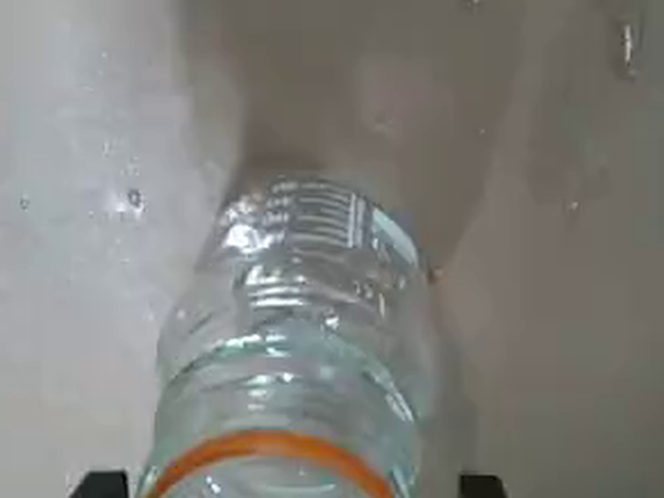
> Can you measure the point at column 560, row 415 to the point at column 151, row 112? (Unit: cm)
As the crow flies, the point at column 560, row 415 to the point at column 151, row 112 is 13.1 centimeters.
> How far off is the point at column 162, row 496 from whoever took this picture? (Unit: cm)
The point at column 162, row 496 is at a depth of 13.8 centimeters.
> Does the point at column 537, row 71 appear closer to the camera than the point at column 494, row 453 in this picture? True or false?
true
> does the point at column 496, row 301 exceed 13 centimeters in distance from the camera
True or false?
true
> Checking: how far is the point at column 353, row 10 from my camera right now? (Unit: cm)
From where the picture was taken, the point at column 353, row 10 is about 19.3 centimeters away.
